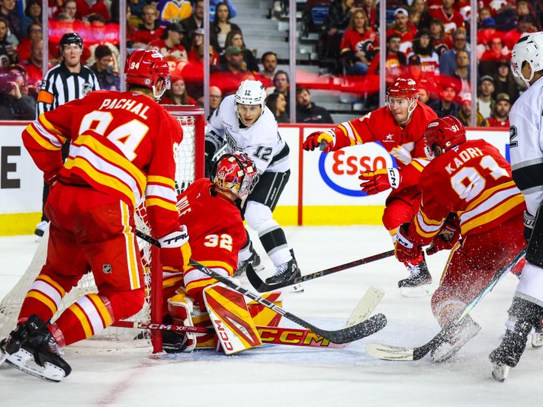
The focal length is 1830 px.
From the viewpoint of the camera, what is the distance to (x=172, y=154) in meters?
5.68

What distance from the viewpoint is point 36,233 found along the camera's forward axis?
12029mm

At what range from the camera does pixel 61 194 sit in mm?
5538

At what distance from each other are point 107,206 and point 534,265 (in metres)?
1.30

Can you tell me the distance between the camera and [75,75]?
11.8 metres

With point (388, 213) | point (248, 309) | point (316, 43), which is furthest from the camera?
point (316, 43)

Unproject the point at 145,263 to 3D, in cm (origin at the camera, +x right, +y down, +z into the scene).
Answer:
(-45, 21, 649)

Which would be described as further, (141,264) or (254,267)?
(254,267)

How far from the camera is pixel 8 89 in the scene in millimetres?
13875

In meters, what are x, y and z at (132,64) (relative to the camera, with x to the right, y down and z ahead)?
(-0.44, -0.44, 5.85)

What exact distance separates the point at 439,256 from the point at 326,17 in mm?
4386

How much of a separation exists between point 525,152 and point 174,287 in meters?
1.71

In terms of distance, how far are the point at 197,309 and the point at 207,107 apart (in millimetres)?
8426

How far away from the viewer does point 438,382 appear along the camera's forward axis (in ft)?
18.2

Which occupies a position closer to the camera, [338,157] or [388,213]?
[388,213]

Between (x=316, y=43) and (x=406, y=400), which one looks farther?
(x=316, y=43)

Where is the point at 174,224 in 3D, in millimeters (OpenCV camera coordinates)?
(-298, 64, 5599)

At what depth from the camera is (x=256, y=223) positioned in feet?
30.0

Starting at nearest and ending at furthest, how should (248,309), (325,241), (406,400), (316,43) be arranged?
(406,400) < (248,309) < (325,241) < (316,43)

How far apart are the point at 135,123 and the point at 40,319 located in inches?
26.8

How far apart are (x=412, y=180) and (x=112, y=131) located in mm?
3618

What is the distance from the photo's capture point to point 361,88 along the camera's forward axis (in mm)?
15419

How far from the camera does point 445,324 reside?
6.47 metres
